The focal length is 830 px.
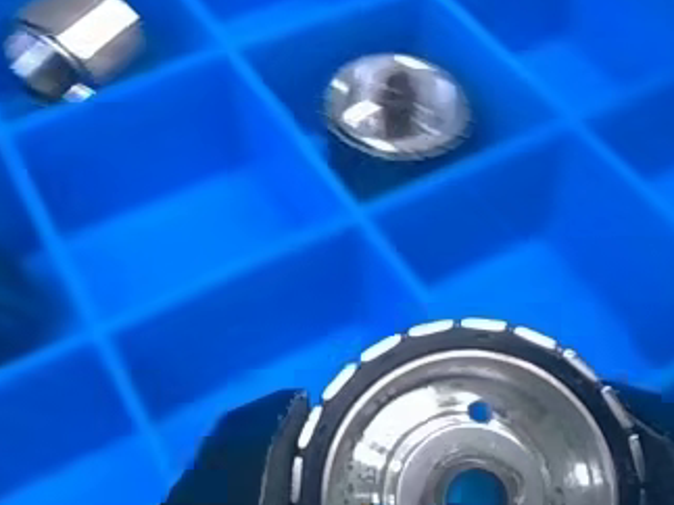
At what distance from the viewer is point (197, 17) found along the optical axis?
0.198 meters

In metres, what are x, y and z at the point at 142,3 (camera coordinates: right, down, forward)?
(-0.050, -0.064, 0.221)

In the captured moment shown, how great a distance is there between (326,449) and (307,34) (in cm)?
13.6

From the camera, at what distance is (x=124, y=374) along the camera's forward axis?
0.136 metres

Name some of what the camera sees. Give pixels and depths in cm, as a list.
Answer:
- flanged metal roller [470,499]: 7.9 cm

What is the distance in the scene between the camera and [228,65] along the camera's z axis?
0.626 feet

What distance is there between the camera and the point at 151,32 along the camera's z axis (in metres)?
0.218

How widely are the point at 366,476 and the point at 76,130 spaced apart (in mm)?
127

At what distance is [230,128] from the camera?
200 millimetres

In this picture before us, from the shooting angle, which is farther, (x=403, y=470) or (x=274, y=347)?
(x=274, y=347)

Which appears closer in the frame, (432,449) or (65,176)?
(432,449)

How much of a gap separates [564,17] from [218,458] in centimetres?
18.9

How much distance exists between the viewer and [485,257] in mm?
186

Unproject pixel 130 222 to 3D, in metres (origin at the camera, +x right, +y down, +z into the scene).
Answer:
(-0.049, -0.007, 0.198)

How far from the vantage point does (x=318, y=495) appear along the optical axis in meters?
0.081

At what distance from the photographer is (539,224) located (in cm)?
18.7

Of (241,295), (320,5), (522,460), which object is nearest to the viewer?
(522,460)

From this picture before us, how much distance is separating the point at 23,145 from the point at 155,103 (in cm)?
3.0
